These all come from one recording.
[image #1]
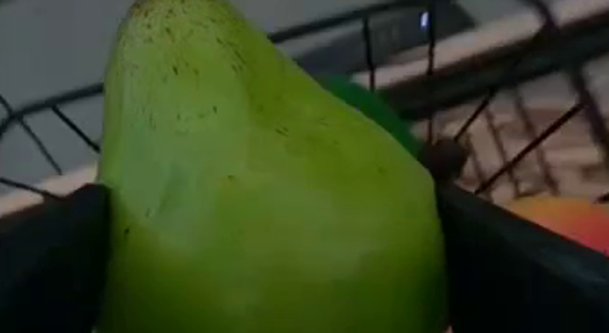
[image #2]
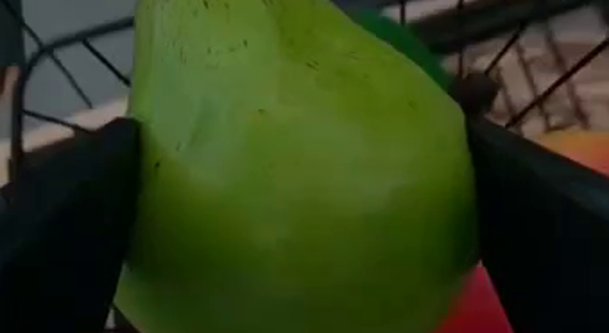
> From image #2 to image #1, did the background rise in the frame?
No.
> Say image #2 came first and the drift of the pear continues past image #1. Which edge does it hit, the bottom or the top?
The bottom.
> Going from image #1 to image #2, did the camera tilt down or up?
Down.
